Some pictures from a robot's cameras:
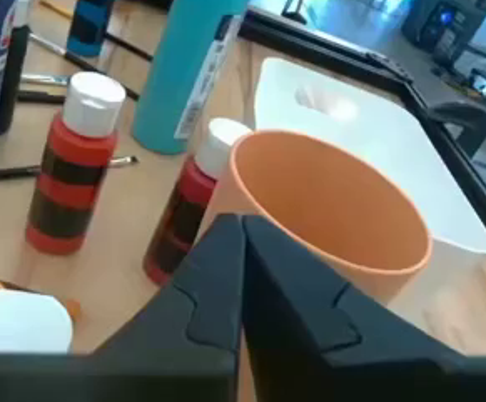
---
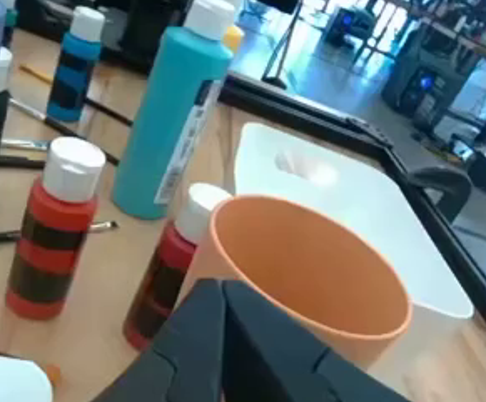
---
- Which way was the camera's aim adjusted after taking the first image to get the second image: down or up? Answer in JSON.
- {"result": "up"}
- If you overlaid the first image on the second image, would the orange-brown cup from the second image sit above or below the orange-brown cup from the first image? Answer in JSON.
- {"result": "below"}
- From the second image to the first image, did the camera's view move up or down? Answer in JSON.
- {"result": "down"}
